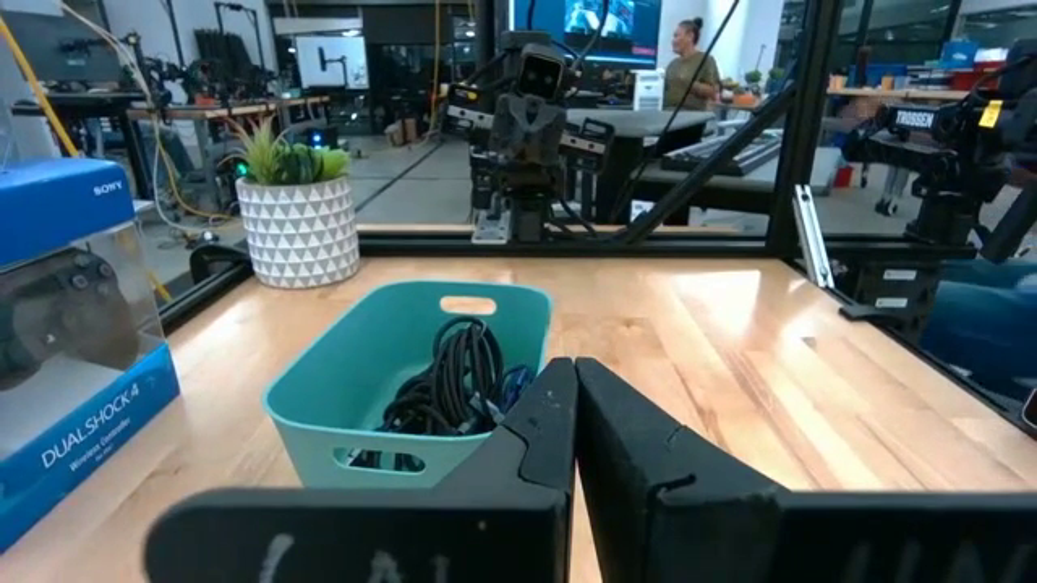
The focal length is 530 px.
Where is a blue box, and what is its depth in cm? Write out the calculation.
Position in the image: (88, 374)
Endpoints: (89, 161), (89, 475)
Span in the image = 475 - 161 = 314 px
True span: about 20.5 cm
Depth = focal length * true span / span in the image = 530 * 20.5 / 314 = 34.6 cm
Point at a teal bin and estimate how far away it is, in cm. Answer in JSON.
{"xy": [326, 402], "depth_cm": 34.5}
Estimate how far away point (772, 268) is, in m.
0.735
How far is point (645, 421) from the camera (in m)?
0.074
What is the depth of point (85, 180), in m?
0.329
